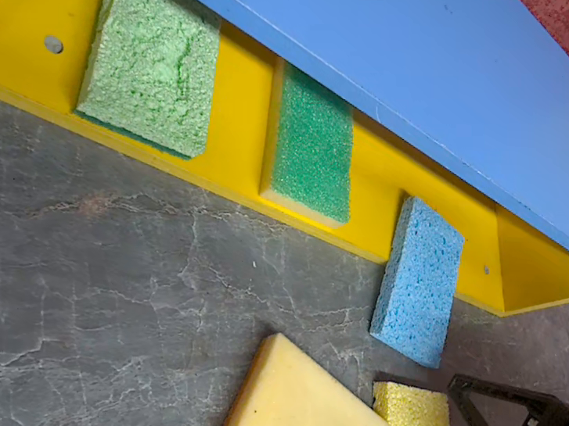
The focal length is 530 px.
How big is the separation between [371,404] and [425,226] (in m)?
0.150

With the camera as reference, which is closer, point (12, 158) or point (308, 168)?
point (12, 158)

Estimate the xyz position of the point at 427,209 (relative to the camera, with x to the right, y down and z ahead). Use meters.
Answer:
(0.130, -0.003, 0.462)

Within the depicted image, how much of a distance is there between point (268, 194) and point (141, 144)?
3.42 inches

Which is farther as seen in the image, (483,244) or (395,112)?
(483,244)

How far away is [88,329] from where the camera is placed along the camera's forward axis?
29.0 centimetres

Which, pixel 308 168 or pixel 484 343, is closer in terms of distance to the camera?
pixel 308 168

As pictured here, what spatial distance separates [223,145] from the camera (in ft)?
1.194

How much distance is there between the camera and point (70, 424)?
10.72 inches

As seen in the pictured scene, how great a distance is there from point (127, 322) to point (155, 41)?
0.154 meters

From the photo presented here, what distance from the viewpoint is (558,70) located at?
45.1cm

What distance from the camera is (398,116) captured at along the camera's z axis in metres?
0.270

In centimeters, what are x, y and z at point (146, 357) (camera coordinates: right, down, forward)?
(-7.3, 7.5, 30.4)

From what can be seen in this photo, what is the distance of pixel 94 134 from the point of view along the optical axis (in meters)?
0.318

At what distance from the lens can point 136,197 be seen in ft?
1.079

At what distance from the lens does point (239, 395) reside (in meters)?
0.324

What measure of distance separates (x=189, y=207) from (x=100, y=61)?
0.095 meters

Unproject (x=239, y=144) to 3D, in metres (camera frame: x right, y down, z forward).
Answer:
(-0.029, -0.044, 0.373)

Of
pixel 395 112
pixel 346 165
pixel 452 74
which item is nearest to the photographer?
pixel 395 112

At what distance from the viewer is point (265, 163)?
0.375 metres

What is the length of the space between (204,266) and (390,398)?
0.550ft

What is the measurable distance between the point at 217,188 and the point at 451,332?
0.265 meters

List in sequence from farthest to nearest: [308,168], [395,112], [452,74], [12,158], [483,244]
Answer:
[483,244], [308,168], [452,74], [12,158], [395,112]
